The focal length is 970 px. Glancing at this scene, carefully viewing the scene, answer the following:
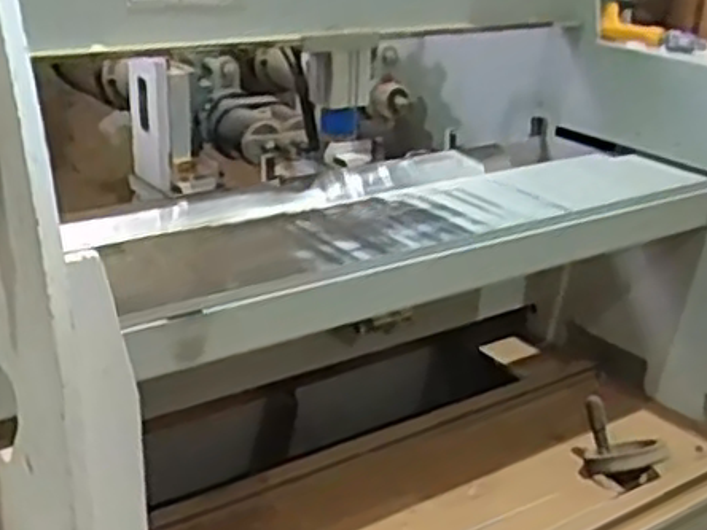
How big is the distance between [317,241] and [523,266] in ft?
1.684

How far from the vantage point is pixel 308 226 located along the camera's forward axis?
943mm

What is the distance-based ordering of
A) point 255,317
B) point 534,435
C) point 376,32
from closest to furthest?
1. point 255,317
2. point 376,32
3. point 534,435

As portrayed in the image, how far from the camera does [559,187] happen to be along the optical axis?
1.200m

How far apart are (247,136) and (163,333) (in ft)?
1.660

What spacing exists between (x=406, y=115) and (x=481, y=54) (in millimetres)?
156

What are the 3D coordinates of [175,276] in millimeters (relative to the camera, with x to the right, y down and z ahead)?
(-150, 9, 824)

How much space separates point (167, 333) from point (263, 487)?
0.329 metres

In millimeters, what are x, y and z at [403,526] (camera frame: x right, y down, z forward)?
(52, 269, 996)

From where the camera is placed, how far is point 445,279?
122.0 centimetres

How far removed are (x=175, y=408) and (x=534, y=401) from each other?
1.495ft

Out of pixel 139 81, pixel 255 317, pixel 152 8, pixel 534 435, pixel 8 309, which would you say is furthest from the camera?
pixel 139 81

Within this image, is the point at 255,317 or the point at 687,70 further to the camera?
the point at 687,70

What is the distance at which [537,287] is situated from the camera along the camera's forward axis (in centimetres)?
140.7

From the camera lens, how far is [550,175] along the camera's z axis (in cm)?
120.7

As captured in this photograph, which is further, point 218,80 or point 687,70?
point 218,80

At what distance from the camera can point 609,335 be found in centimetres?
138.0

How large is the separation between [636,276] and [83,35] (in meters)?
0.771

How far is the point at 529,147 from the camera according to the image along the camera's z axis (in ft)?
4.488

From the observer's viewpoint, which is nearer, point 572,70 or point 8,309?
point 8,309

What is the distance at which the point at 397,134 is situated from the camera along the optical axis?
1.565 metres

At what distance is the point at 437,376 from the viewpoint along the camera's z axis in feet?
4.506

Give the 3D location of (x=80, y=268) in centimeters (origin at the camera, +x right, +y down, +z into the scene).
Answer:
(-17.4, 0.2, 62.5)
